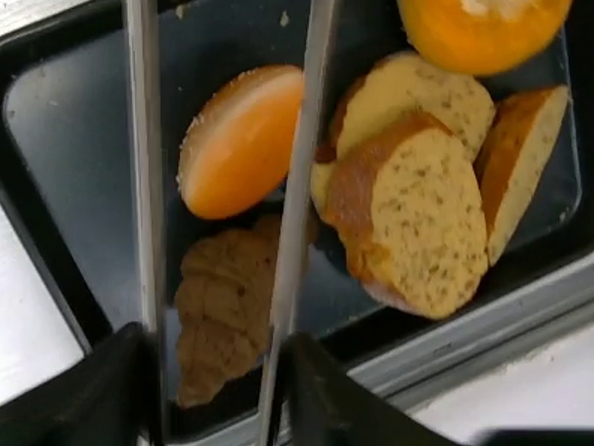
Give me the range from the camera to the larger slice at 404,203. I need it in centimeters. approx. 30.2 centimeters
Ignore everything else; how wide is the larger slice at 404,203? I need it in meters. approx. 0.076 meters
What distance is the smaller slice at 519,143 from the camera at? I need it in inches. approx. 12.2 inches
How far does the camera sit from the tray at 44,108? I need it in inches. approx. 11.3 inches
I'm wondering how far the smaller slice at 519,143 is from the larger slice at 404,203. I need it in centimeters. approx. 7.3 centimeters
